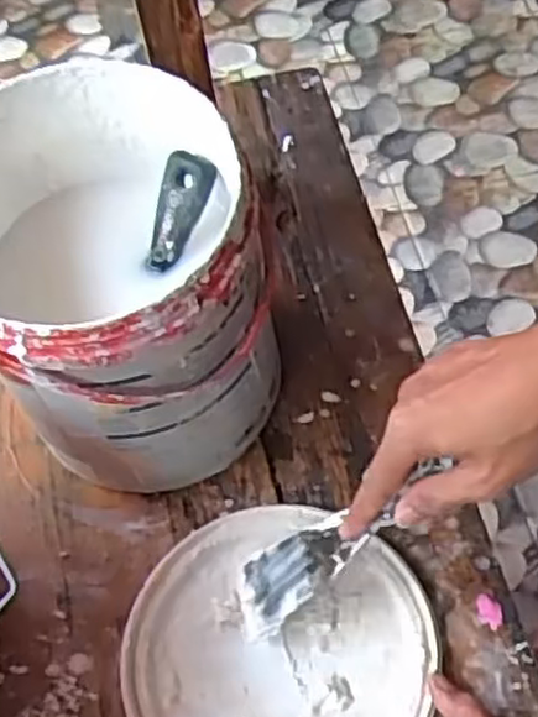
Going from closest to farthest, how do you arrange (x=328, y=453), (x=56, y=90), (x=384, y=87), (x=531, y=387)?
(x=531, y=387) → (x=56, y=90) → (x=328, y=453) → (x=384, y=87)

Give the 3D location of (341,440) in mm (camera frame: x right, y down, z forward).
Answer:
(47, 54, 583)

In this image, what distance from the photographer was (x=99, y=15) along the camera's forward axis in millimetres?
1966

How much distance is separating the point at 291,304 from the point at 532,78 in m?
1.322

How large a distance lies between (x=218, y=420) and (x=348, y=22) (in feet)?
5.085

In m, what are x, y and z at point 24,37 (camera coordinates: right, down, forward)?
(-0.516, -0.674, 1.974)

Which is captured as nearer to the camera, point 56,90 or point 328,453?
point 56,90

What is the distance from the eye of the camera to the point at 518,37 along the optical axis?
6.087 ft

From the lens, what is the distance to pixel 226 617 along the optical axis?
0.526 meters

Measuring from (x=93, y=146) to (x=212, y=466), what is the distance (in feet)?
0.687

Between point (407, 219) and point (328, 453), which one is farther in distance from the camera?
point (407, 219)

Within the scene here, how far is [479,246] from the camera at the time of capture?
1.574m

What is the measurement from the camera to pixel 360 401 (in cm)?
59.8

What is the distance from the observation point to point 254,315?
501 mm

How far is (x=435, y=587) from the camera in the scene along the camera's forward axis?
0.530m

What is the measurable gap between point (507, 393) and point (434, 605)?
18.1 cm

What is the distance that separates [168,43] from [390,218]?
110.4 centimetres

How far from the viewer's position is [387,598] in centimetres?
52.0

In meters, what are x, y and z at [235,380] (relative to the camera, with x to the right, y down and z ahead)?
(-0.019, 0.013, 0.518)

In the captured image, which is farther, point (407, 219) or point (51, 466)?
point (407, 219)

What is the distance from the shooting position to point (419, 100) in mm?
1772

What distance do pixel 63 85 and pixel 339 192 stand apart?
25.2cm

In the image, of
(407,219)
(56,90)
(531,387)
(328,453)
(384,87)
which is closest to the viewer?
(531,387)
